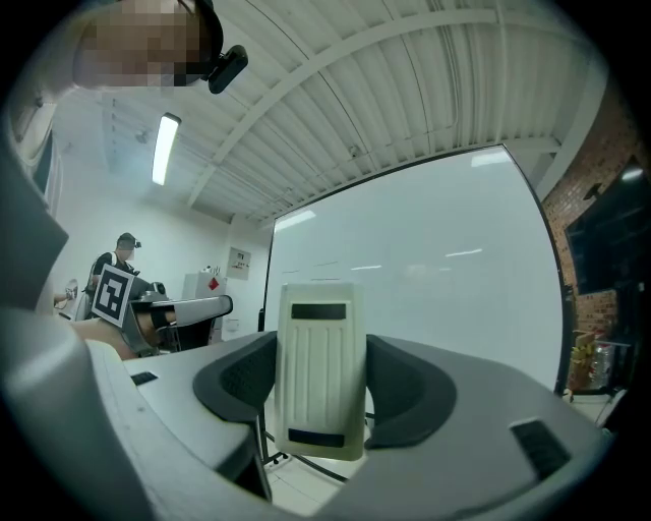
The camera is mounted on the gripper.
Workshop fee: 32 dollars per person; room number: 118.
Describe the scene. A gripper holds a pale, ridged object in front of a large, mostly blank whiteboard. The room has a white ribbed ceiling with a curved beam and a brick wall on the right. One person is close by at the upper left, and another in a dark cap is further back.
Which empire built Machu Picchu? Machu Picchu was built by the Inca Empire.
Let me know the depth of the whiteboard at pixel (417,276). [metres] 0.41
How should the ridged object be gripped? Gently, by its two long sides
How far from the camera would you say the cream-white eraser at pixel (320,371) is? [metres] 0.07
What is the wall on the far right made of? Brick, it seems
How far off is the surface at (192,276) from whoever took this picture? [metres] 1.88
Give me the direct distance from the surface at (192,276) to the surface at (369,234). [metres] 2.58
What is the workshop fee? The workshop fee is 32 dollars per person.
